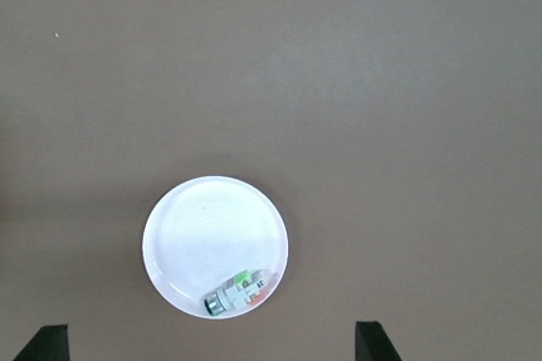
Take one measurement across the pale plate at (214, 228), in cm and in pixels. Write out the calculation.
Actual size ≈ 18.4 cm
Opposite edges: (142, 247), (287, 247)
Apparent size = 287 − 142 = 145 px
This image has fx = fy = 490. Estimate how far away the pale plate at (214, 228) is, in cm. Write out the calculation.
Depth = focal length × actual size / apparent size = 490 × 18.4 / 145 = 62.2 cm
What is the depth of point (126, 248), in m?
0.634
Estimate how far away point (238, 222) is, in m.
0.623
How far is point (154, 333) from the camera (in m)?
0.642
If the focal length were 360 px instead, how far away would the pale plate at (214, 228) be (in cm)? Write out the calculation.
Depth = focal length × actual size / apparent size = 360 × 18.4 / 145 = 45.7 cm
